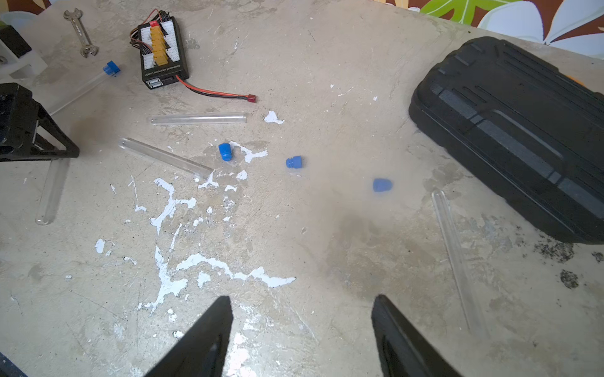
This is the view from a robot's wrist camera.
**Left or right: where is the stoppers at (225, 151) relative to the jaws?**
Left

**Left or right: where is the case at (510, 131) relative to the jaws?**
Right

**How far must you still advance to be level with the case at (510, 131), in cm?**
16.8 cm

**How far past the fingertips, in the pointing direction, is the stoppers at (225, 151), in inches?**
8.6 in

